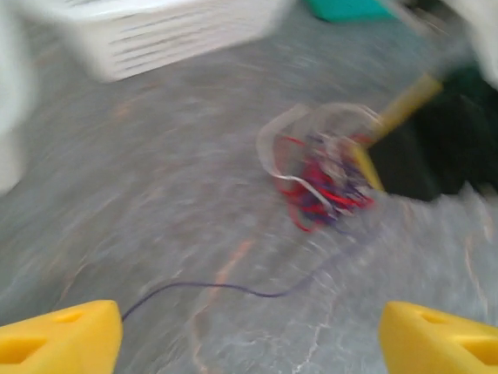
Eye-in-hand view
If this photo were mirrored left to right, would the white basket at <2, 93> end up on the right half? yes
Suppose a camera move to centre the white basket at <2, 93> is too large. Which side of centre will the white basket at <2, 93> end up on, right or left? right
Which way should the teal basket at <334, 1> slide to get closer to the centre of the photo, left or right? left
